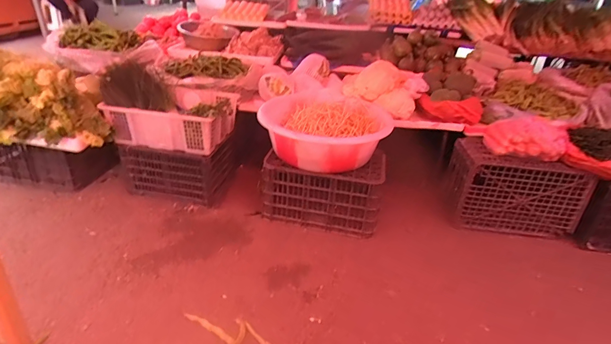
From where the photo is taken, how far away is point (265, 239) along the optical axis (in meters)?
1.342

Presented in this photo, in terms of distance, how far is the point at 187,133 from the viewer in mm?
1404

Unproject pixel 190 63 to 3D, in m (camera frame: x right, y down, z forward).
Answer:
(-0.558, -0.531, 1.779)

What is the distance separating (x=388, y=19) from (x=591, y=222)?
1570 mm

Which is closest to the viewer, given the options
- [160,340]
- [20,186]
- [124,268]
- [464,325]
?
[160,340]

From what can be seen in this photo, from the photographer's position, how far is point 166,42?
7.427ft

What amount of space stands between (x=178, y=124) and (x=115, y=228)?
49.7 centimetres

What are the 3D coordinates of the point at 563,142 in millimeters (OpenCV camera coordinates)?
(1040, -119, 1471)

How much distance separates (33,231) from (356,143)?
1.285 metres

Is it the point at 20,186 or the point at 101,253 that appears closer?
the point at 101,253

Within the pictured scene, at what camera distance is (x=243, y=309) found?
1.095m

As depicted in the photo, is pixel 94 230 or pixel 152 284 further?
pixel 94 230

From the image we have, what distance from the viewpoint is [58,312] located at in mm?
1075

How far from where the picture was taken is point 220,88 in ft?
5.492

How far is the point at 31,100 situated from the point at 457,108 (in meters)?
1.707

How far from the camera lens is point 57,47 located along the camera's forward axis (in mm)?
1699

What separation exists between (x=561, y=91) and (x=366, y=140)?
1438 mm

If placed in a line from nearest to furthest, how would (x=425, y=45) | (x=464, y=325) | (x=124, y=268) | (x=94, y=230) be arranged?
1. (x=464, y=325)
2. (x=124, y=268)
3. (x=94, y=230)
4. (x=425, y=45)

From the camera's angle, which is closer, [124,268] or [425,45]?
[124,268]

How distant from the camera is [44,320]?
105.5cm

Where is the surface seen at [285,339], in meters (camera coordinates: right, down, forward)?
(-0.057, 0.477, 1.036)

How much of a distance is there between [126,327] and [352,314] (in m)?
0.660

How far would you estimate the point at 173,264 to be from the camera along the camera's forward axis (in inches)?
50.99
